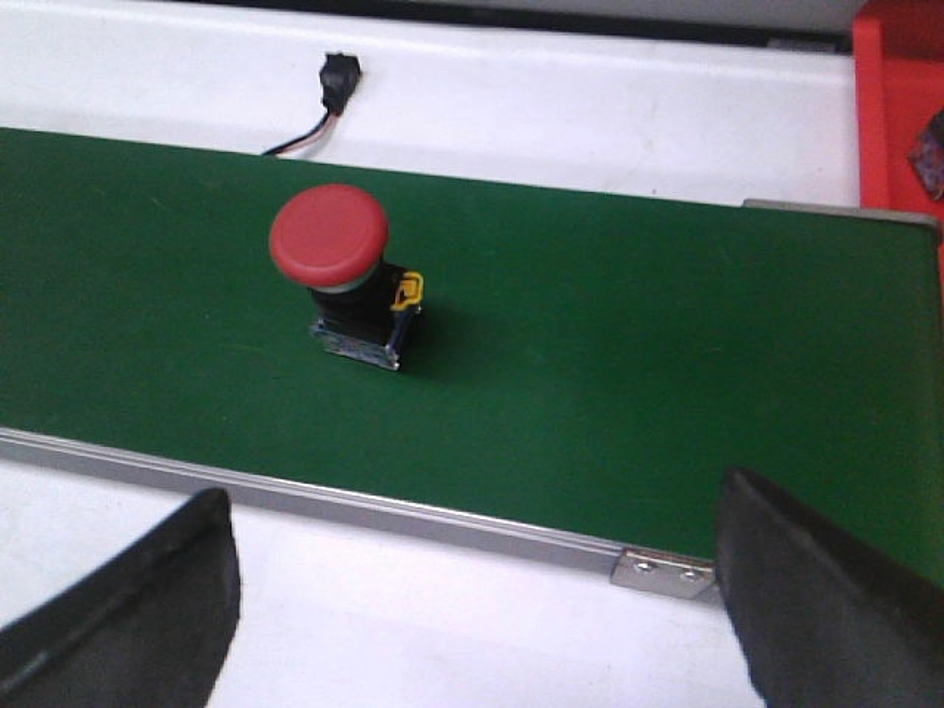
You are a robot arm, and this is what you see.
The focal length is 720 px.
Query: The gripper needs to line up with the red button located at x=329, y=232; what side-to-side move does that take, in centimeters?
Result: The side offset from the fingertips to the red button located at x=329, y=232 works out to 4.5 centimetres left.
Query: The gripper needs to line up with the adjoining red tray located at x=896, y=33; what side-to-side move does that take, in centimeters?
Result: The side offset from the fingertips to the adjoining red tray located at x=896, y=33 works out to 23.1 centimetres right.
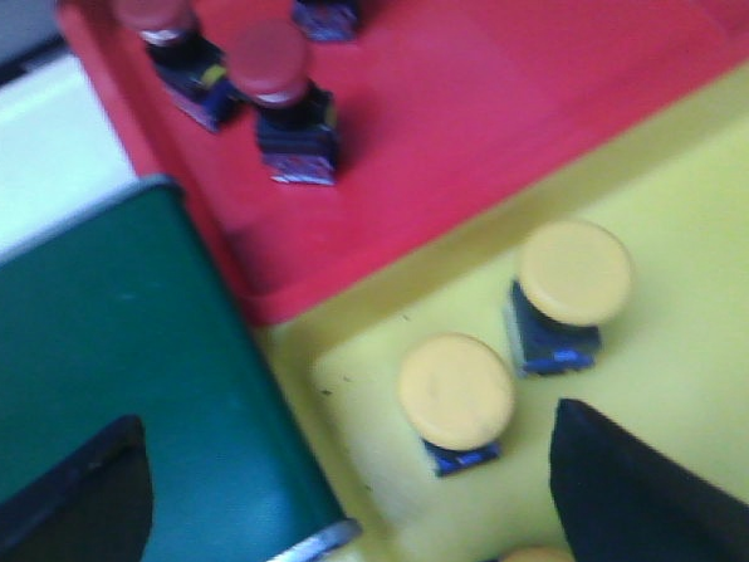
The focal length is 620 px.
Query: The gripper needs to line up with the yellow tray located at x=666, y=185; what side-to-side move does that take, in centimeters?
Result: The side offset from the fingertips to the yellow tray located at x=666, y=185 works out to 15.3 centimetres right.
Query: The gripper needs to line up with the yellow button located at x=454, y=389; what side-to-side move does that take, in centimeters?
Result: The side offset from the fingertips to the yellow button located at x=454, y=389 works out to 3.3 centimetres right.
